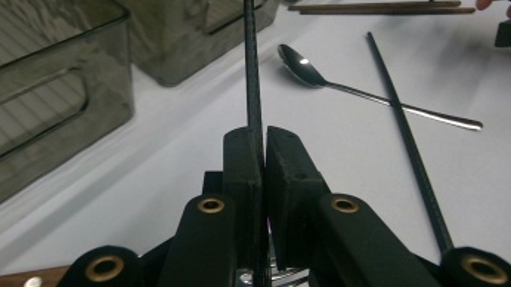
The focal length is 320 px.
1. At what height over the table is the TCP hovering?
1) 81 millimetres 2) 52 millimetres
1
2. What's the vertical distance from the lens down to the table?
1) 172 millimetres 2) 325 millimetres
1
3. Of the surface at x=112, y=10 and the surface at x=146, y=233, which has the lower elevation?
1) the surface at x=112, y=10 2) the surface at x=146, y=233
2
